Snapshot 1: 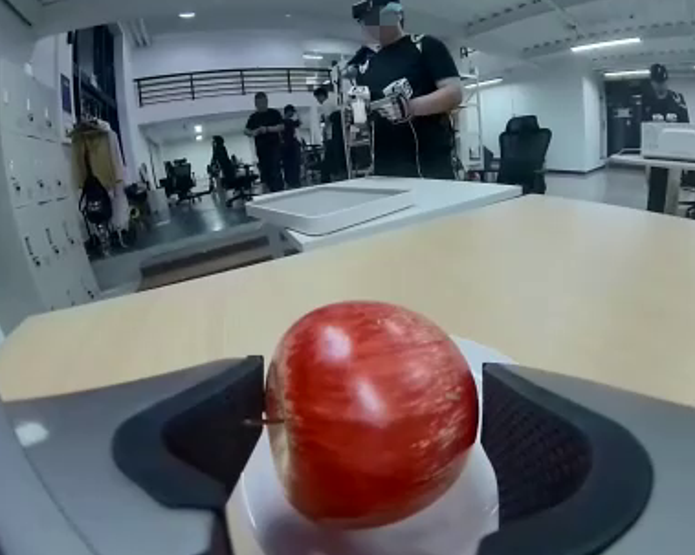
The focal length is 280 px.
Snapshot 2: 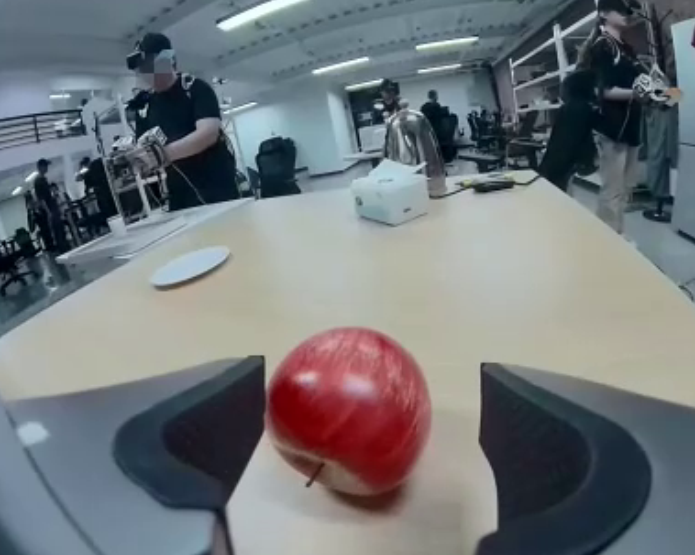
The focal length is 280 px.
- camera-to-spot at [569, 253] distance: 27.3 centimeters.
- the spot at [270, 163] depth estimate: 283.0 centimeters.
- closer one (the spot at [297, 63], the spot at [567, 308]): The spot at [567, 308].
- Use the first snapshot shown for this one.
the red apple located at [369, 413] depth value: 7.4 centimeters.
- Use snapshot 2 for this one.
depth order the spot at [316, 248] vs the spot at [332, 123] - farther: The spot at [332, 123].
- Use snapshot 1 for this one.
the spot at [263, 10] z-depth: 214.2 centimeters.
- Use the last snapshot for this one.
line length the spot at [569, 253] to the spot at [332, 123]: 513.8 centimeters.
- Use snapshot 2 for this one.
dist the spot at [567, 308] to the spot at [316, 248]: 36.8 centimeters.
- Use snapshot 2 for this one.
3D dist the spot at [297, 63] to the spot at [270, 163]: 312.2 centimeters.
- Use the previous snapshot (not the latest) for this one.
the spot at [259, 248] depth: 262.9 centimeters.
